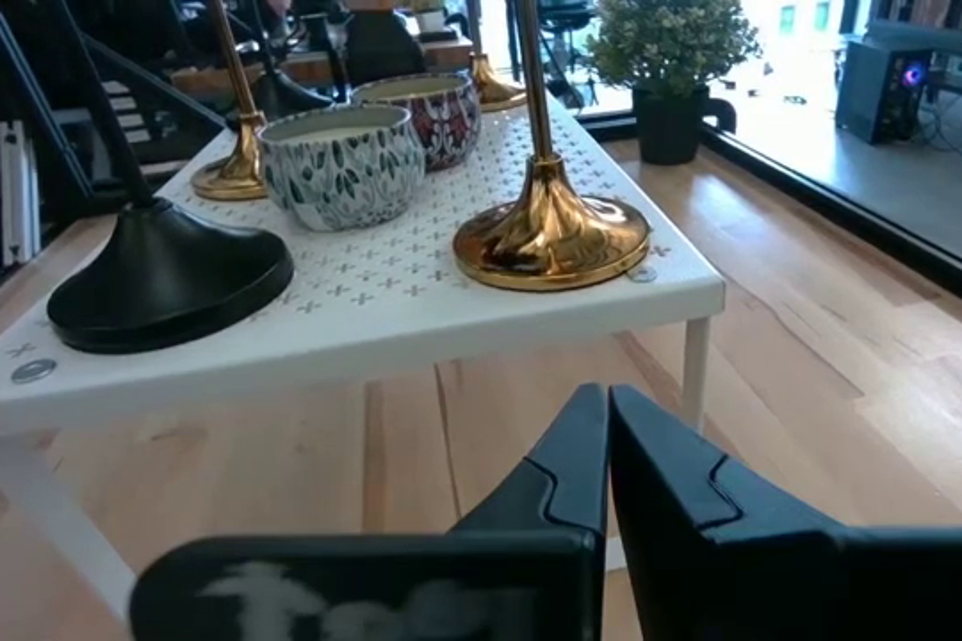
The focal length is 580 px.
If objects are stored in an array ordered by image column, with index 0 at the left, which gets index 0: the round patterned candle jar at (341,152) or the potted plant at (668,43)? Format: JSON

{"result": "the round patterned candle jar"}

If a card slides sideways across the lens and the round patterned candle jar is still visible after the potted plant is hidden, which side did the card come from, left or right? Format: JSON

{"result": "right"}

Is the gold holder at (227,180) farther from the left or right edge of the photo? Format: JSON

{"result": "right"}

